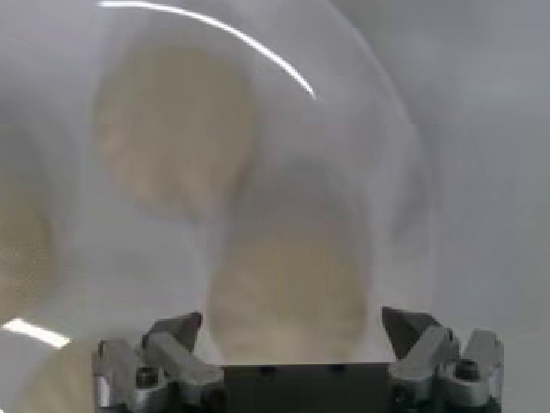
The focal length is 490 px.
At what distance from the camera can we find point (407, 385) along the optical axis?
0.15 metres

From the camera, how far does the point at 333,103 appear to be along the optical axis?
262 millimetres

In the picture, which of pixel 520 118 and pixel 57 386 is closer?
pixel 57 386

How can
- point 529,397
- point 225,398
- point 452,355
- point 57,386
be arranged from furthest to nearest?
point 529,397, point 57,386, point 452,355, point 225,398

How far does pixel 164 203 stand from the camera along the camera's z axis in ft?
0.84

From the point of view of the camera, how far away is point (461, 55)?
0.930ft

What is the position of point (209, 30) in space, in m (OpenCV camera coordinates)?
(-0.034, -0.091, 0.255)

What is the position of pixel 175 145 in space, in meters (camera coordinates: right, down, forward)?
(-0.052, -0.032, 0.257)

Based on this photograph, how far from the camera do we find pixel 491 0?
28.7 centimetres

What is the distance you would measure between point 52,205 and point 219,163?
0.09 meters

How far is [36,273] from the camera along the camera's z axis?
24.7 cm

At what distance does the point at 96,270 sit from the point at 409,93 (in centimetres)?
19.6

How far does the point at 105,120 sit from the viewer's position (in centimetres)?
25.3

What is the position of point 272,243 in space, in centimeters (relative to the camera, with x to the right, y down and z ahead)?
(-0.2, 2.0, 26.2)

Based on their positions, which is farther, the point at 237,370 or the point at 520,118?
the point at 520,118

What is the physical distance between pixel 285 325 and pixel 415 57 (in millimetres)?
168

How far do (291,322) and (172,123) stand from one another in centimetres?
12.4

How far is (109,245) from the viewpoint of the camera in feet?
0.83

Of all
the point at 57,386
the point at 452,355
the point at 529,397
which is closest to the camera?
the point at 452,355

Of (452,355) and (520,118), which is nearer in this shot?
(452,355)

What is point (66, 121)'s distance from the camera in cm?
25.1

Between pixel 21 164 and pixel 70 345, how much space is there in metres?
0.09

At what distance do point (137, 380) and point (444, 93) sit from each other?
0.738 feet
